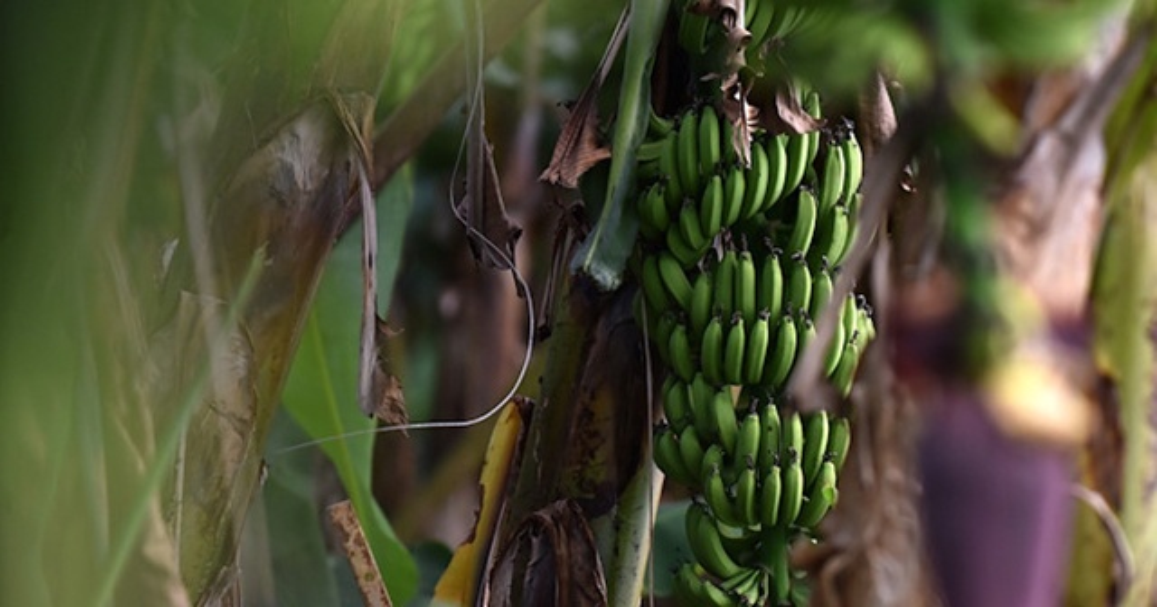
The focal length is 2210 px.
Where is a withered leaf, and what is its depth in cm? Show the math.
Location: (584, 125)
Endpoints: (563, 186), (624, 11)
Size in the image = √((624 - 563)² + (186 - 11)²) = 185 px
Physical size ≈ 33.0 cm
Distance = focal length × physical size / size in the image = 2210 × 33.0 / 185 = 394.2 cm
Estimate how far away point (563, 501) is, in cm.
401.9
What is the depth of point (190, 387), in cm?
348.6
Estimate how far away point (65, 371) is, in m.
3.161
